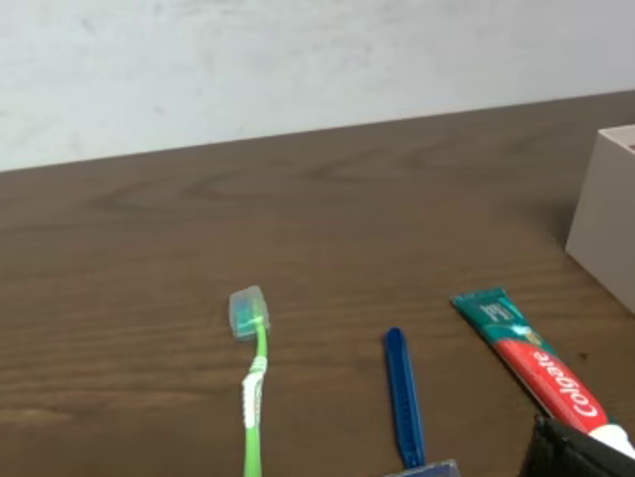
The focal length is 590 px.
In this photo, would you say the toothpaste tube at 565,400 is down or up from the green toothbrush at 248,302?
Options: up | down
down

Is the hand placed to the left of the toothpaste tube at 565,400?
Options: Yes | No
Yes

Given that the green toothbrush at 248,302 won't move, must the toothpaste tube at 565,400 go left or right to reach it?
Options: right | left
left

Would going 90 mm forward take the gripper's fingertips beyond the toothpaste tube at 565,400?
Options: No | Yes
No

